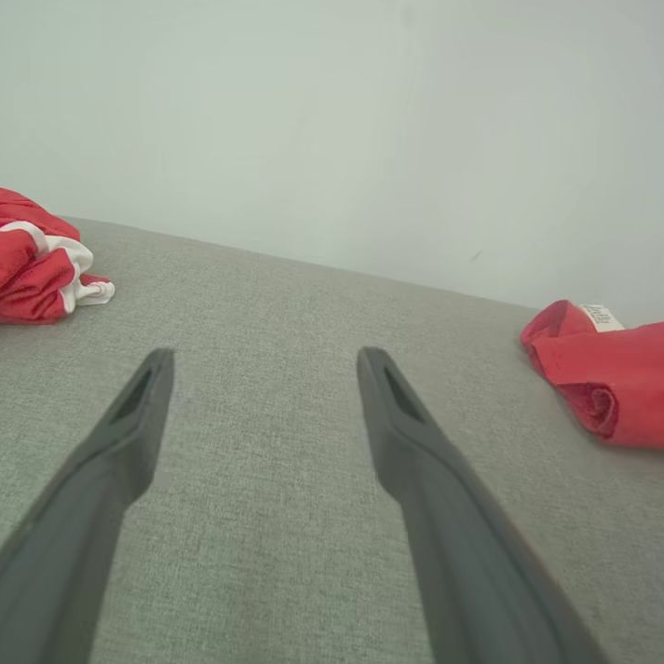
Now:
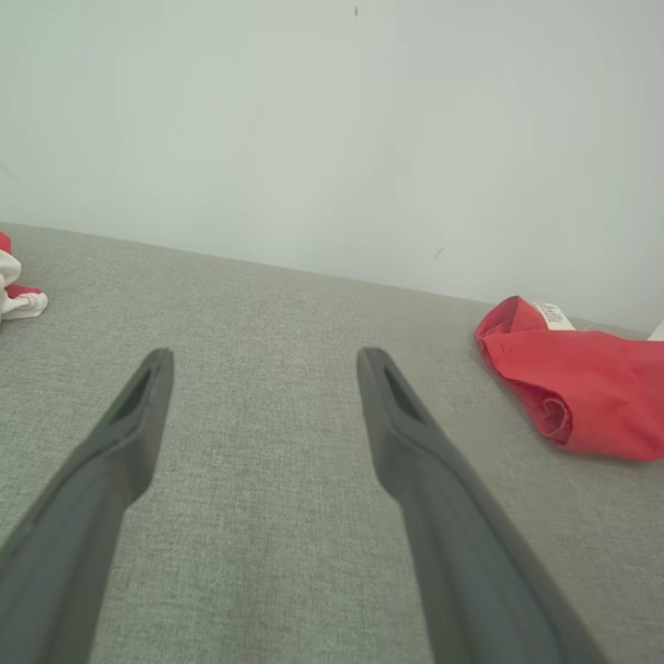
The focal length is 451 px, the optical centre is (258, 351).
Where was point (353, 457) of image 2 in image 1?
hidden
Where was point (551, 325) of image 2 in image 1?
[600, 327]
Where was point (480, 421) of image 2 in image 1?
[527, 420]
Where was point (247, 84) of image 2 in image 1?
[300, 86]
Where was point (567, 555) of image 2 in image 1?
[612, 550]
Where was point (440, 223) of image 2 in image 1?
[487, 227]
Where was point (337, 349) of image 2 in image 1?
[386, 345]
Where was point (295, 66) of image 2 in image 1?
[348, 70]
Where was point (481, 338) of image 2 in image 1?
[527, 340]
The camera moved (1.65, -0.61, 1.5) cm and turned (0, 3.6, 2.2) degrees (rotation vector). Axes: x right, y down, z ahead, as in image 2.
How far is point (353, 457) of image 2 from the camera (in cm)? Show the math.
Same point in image 1: hidden, so can't triangulate
Depth by eye ~ 23.5 cm
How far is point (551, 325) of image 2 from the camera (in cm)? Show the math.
Same point in image 1: (600, 327)
Lens distortion: too large to triangulate
Depth by eye ~ 32.8 cm
